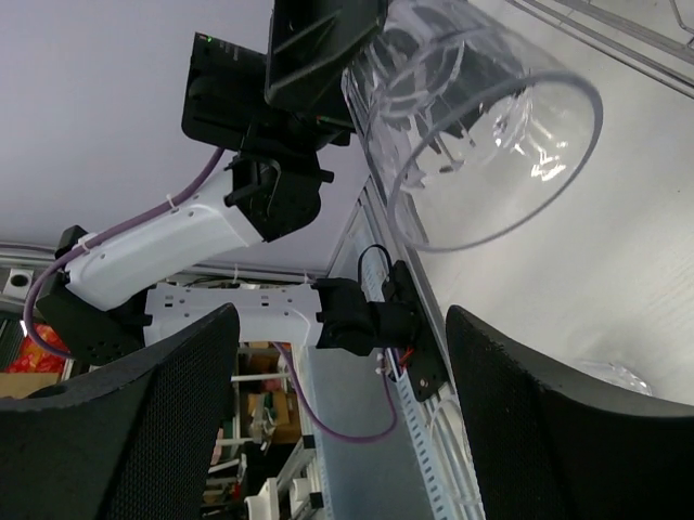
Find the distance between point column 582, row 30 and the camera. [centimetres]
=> approximately 37.2 centimetres
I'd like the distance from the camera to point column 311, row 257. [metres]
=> approximately 0.900 metres
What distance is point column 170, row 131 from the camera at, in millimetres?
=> approximately 637 millimetres
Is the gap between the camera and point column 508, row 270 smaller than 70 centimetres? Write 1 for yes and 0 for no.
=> 1
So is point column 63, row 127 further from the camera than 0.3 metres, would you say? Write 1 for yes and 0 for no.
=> 1
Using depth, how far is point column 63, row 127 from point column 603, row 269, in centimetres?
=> approximately 70.0 centimetres
